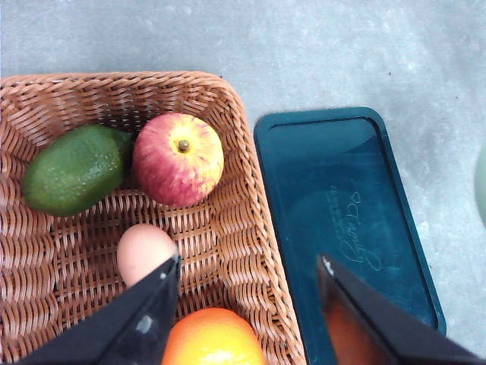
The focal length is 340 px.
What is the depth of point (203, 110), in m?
0.314
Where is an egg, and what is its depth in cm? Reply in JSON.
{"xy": [146, 246], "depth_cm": 25.6}
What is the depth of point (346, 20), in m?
0.453
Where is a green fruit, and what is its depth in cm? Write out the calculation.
Position in the image: (85, 163)
Opposite edges: (56, 139), (100, 198)
Apparent span = √((100 − 56)² + (198 − 139)²) = 74 px
Physical span ≈ 5.1 cm
Depth = focal length × physical span / apparent span = 340 × 5.1 / 74 = 23.4 cm
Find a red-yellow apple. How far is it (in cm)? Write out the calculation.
Position in the image: (178, 151)
Opposite edges: (167, 204), (189, 115)
Apparent span = √((189 − 167)² + (204 − 115)²) = 92 px
Physical span ≈ 7.1 cm
Depth = focal length × physical span / apparent span = 340 × 7.1 / 92 = 26.2 cm
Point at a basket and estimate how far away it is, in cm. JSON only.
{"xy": [59, 277], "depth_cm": 26.8}
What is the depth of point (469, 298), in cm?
39.8
